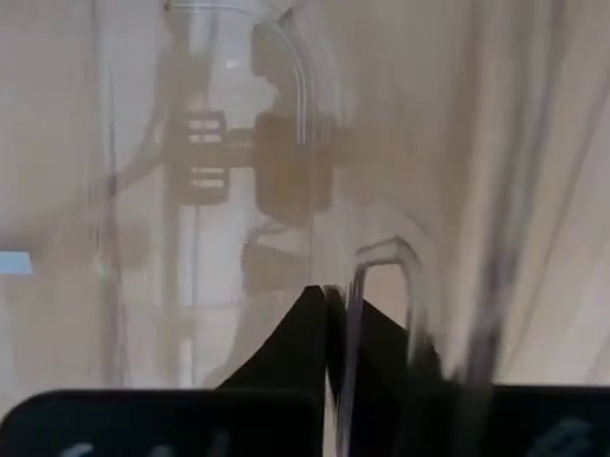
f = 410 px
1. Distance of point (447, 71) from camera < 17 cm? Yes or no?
Yes
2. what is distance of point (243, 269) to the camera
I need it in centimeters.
It's about 15.3 cm away.
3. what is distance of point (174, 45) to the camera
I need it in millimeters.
124 mm or so.
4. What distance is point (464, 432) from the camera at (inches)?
1.6 in or so.
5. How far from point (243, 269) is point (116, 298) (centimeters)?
They're about 5.0 cm apart.
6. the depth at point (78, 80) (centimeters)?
12.6 cm from the camera.
